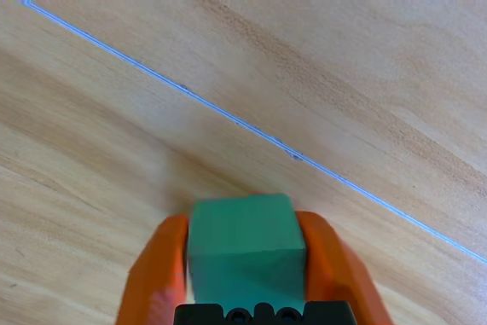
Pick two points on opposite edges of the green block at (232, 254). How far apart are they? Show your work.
Physical span ≈ 4.1 cm
Edges: (187, 256), (305, 252)
Span in pixels = sqrt((305 - 187)^2 + (256 - 252)^2) = 118 px
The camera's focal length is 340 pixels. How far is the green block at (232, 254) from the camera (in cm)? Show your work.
Distance = focal length * physical span / span in pixels = 340 * 4.1 / 118 = 11.8 cm
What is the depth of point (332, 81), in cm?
12.3
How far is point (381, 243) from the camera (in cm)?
15.8
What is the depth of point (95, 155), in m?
0.139
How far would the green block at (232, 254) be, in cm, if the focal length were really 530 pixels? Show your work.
Distance = focal length * physical span / span in pixels = 530 * 4.1 / 118 = 18.4 cm
